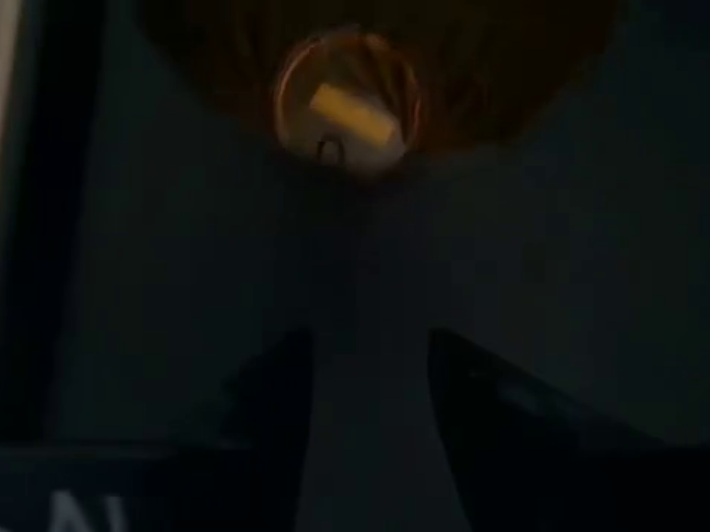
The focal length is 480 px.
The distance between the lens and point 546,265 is 182 mm.
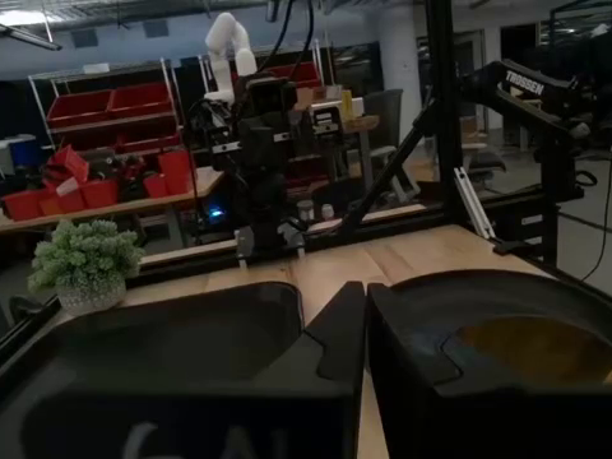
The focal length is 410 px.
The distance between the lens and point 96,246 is 634 mm.
